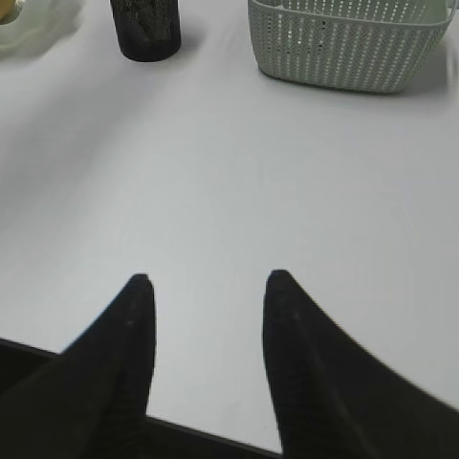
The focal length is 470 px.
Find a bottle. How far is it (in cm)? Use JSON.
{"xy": [147, 23], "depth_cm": 52.1}
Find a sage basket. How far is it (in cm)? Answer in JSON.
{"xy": [355, 45], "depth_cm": 45.8}
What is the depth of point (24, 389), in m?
0.072
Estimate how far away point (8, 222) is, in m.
0.413
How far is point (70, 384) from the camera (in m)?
0.072
